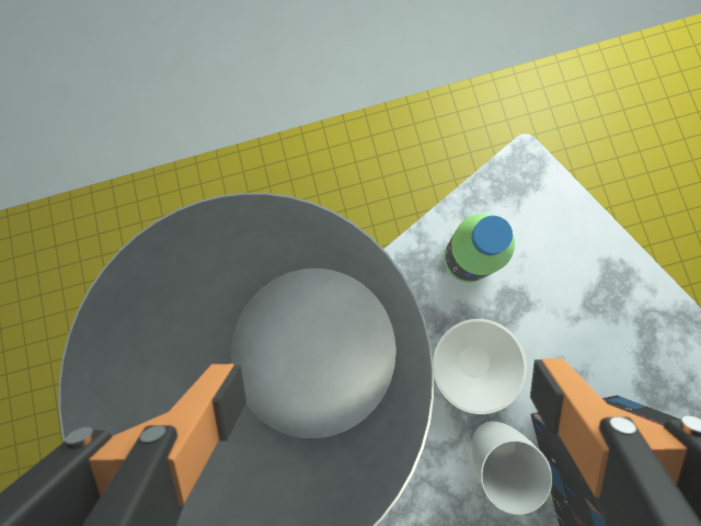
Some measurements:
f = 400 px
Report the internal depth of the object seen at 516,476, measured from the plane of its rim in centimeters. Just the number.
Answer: 8.3
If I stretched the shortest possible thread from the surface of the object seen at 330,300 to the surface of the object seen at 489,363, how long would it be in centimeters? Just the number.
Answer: 2.7
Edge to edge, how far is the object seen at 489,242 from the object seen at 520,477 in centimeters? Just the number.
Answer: 13.9
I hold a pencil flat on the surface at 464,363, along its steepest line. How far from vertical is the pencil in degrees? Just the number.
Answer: 88
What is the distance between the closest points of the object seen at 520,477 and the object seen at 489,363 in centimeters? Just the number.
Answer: 1.2
